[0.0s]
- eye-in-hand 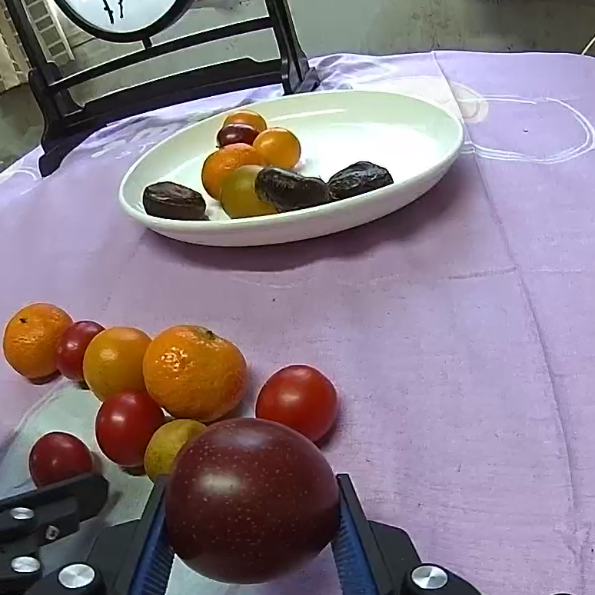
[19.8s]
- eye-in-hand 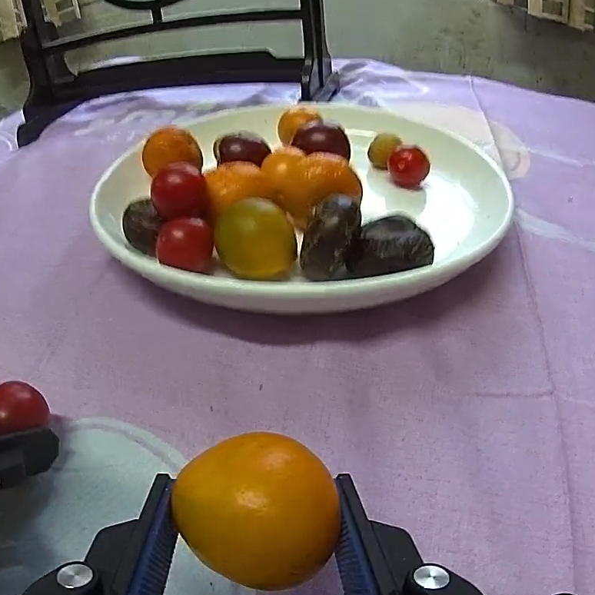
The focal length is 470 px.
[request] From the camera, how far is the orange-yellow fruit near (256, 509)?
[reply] 95 mm.
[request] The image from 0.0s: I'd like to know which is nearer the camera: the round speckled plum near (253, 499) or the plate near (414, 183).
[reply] The round speckled plum.
